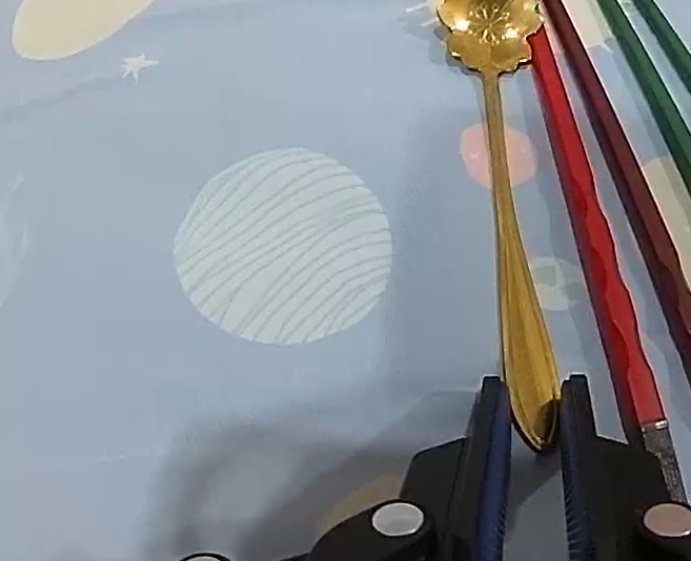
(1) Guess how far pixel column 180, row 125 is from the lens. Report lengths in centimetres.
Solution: 15.8 centimetres or so.
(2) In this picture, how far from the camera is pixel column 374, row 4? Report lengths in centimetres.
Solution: Estimated at 17.2 centimetres.
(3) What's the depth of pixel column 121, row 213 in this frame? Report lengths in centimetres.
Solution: 14.8 centimetres from the camera.
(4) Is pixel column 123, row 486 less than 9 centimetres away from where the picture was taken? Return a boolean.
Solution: false
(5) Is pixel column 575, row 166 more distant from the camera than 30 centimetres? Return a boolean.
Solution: false
